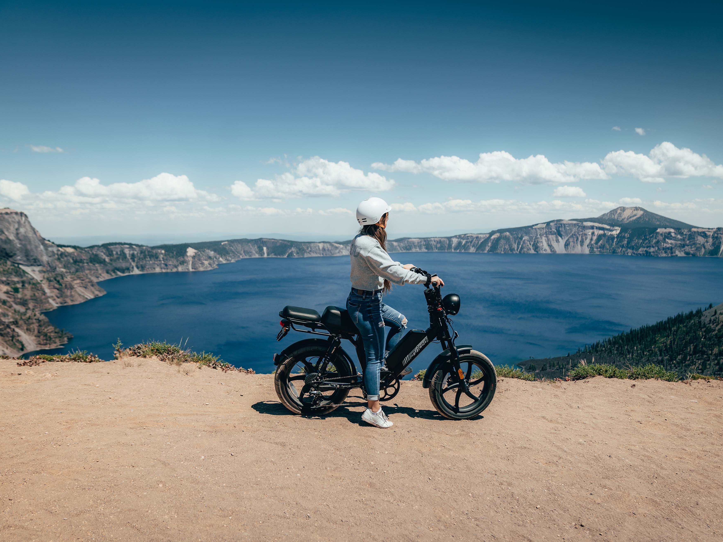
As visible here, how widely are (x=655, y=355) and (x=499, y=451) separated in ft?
218

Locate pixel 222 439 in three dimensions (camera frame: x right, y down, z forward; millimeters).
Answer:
(-1705, 2101, 4506)

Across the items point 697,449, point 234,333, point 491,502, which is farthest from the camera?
point 234,333

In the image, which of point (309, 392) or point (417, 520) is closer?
point (417, 520)

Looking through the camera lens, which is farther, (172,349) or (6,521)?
(172,349)

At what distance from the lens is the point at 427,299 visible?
4978 mm

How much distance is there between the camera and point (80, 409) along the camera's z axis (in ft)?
18.1

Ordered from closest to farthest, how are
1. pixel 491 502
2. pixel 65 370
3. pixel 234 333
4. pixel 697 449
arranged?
1. pixel 491 502
2. pixel 697 449
3. pixel 65 370
4. pixel 234 333

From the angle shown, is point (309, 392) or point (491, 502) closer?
point (491, 502)

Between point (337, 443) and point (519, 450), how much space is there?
2.31 metres

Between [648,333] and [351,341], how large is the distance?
78517 millimetres

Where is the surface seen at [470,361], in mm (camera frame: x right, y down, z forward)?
(1693, 1417, 5438)

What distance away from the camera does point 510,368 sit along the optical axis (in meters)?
9.13

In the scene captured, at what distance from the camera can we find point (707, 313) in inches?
2225

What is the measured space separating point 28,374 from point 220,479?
624 cm

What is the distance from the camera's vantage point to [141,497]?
3325 mm

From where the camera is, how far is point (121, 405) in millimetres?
5754

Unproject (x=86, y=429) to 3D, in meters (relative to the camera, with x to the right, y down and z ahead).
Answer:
(-3.47, 2.02, 4.70)

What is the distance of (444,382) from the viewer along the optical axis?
5.55 metres

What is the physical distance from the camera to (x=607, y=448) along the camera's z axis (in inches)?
179

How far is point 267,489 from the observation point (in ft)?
11.6

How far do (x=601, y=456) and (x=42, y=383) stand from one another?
9.00 meters

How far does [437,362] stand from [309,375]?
6.26ft
